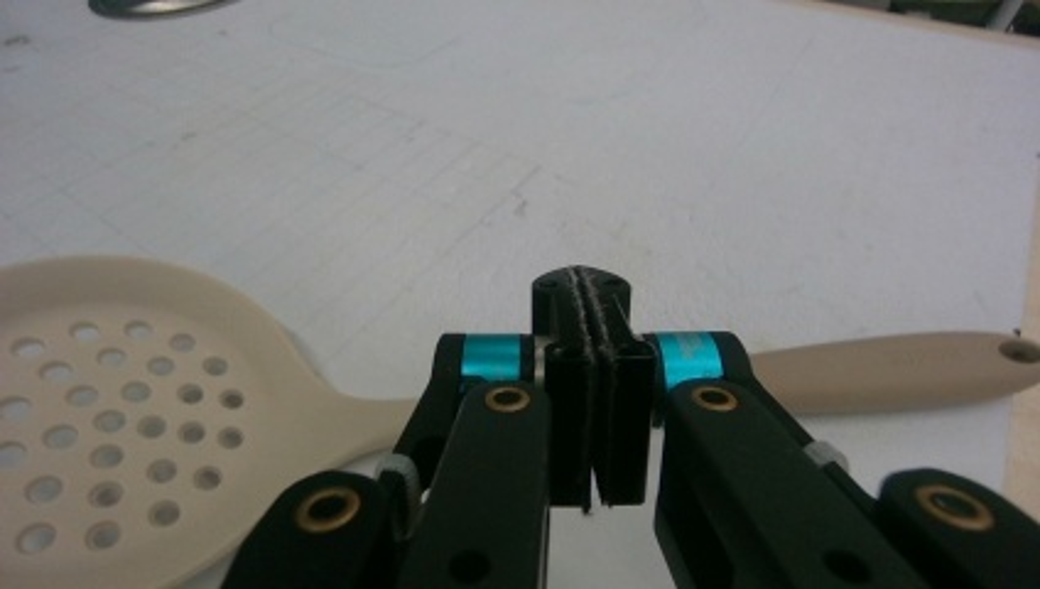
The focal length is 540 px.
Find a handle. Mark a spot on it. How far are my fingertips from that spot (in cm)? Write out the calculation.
Where the fingertips would meet: at (561, 324), depth ≈ 11.2 cm
Handle: at (884, 369), depth ≈ 15.9 cm
Ahead = object depth − fingertip depth = 15.9 − 11.2 = 4.7 cm
Right of the fingertips ≈ 10.1 cm
Down from the fingertips ≈ 1.6 cm
Total distance = √(ahead² + right² + down²) = √(4.7² + 10.1² + 1.6²) = 11.3 cm
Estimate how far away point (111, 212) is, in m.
0.252
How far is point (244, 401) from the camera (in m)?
0.169
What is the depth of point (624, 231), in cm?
22.7
